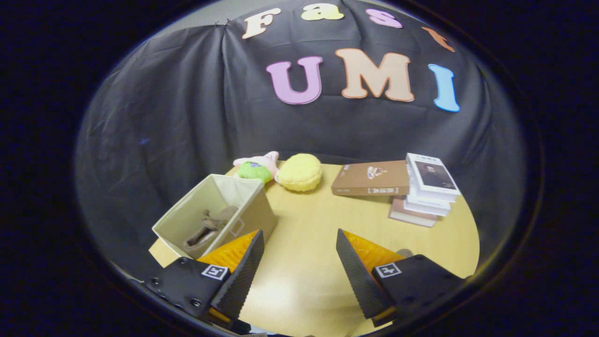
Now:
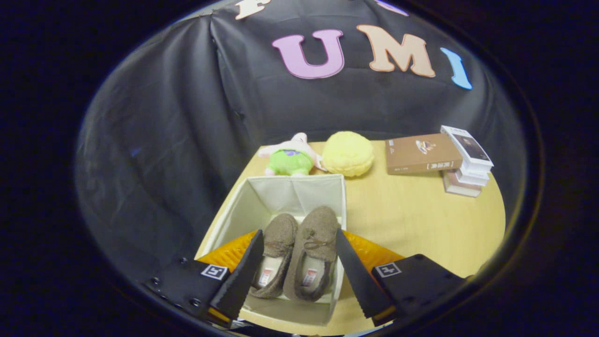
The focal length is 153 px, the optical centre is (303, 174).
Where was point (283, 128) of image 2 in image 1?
[266, 147]
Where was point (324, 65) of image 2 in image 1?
[304, 92]
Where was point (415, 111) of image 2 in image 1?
[386, 138]
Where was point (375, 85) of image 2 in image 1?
[347, 112]
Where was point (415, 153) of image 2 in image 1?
[361, 177]
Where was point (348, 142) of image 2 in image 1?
[299, 162]
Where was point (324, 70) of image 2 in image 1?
[304, 97]
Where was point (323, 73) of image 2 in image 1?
[303, 99]
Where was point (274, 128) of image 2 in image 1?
[259, 146]
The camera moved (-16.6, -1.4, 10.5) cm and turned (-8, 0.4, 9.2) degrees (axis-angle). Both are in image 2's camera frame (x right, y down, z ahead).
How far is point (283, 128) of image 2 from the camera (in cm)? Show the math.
Same point in image 1: (266, 147)
Lens distortion: too large to triangulate
Depth ≈ 76.9 cm
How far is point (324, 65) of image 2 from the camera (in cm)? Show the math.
Same point in image 1: (304, 92)
Lens distortion: too large to triangulate
Depth ≈ 49.4 cm
